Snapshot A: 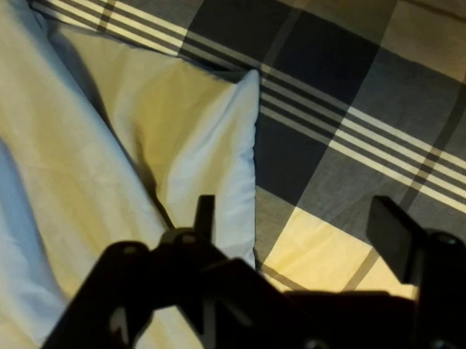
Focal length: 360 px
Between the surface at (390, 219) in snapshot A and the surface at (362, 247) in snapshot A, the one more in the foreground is the surface at (390, 219) in snapshot A.
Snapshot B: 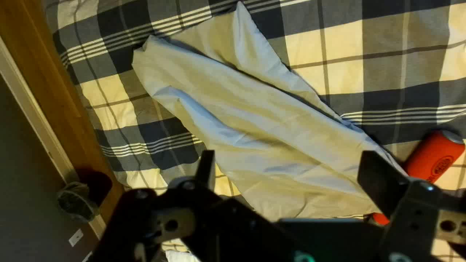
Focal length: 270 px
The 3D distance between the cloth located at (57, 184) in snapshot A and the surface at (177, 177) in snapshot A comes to 135mm.
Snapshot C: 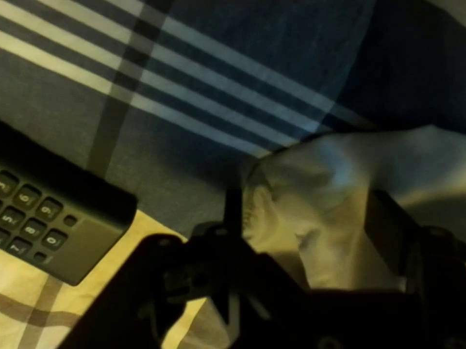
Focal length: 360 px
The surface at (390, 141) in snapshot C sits 157mm from the camera.
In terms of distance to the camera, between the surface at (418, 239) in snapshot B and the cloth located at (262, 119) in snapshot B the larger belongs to the cloth located at (262, 119) in snapshot B.
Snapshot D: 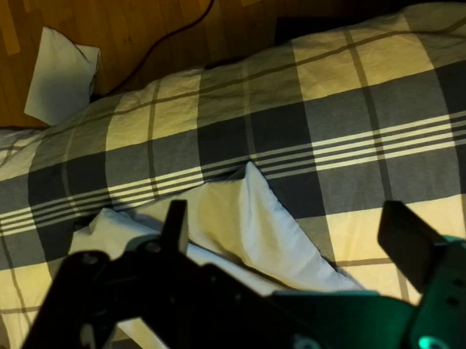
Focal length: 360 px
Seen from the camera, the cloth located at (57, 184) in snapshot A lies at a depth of 353mm.
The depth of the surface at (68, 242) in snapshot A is 367mm.
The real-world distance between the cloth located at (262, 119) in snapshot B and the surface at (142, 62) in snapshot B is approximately 331mm.
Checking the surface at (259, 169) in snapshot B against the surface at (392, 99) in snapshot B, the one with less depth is the surface at (392, 99) in snapshot B.
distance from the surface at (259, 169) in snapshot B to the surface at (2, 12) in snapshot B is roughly 1778mm
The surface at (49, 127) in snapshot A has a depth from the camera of 327mm.
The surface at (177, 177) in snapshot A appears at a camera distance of 310mm.
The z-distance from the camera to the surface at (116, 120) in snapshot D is 585mm.
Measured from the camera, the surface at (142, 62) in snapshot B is 653mm away.
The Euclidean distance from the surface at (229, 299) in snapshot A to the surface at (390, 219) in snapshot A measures 85mm.
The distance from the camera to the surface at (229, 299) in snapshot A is 86mm.
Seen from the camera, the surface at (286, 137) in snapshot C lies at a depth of 160mm.
